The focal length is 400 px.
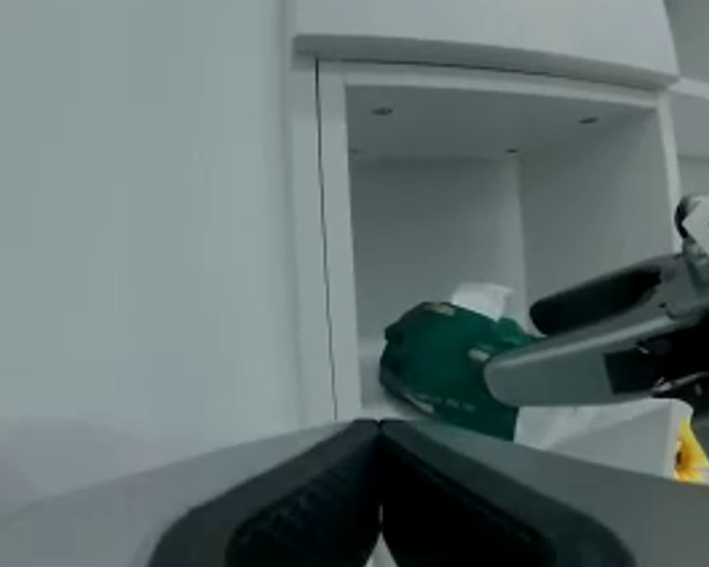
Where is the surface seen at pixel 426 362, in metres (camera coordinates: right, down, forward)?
(0.048, 0.054, 0.271)

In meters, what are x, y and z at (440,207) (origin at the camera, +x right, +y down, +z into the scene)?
(0.104, -0.092, 0.477)

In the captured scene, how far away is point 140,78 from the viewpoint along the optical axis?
41.9cm

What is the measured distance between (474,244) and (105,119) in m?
0.48

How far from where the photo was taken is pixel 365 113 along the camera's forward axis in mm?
273

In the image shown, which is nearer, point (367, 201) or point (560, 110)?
point (560, 110)

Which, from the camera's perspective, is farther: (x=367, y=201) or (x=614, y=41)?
(x=367, y=201)

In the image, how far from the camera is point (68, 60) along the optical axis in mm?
403

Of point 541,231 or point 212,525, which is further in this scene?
point 541,231

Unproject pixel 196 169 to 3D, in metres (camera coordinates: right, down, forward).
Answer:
(-0.185, -0.129, 0.442)

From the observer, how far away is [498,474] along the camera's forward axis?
77 mm

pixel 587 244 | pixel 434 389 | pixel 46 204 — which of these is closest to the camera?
pixel 434 389

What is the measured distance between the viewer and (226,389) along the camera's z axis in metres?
0.47

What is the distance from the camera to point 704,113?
0.30 metres

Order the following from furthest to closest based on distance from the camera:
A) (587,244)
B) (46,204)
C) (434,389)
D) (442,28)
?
(46,204), (587,244), (434,389), (442,28)

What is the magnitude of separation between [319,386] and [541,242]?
0.34 m

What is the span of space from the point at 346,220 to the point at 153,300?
1.087ft

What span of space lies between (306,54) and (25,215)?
441 mm

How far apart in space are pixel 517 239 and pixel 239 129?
370 millimetres

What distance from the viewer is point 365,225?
0.47 meters

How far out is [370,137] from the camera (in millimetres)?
348

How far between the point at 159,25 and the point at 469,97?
1.353 ft

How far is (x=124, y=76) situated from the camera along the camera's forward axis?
0.42m
